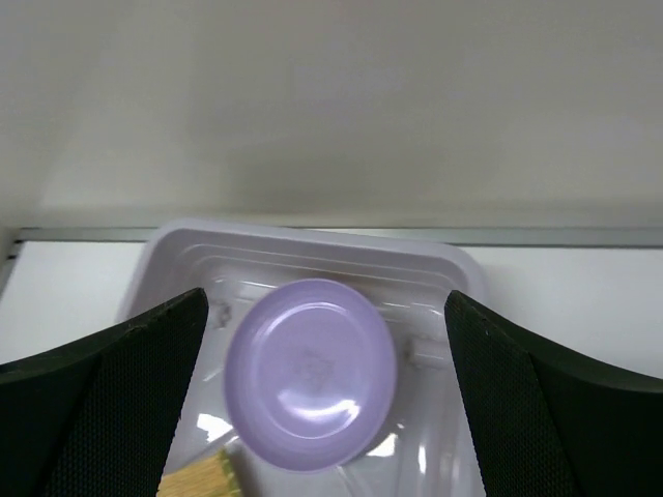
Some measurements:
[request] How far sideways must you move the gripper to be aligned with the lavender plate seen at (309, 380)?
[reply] 0.03 m to the left.
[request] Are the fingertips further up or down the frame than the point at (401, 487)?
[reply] Up.
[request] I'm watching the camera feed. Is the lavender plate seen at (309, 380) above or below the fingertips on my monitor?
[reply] Below.
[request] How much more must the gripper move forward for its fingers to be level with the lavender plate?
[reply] Around 0.09 m.
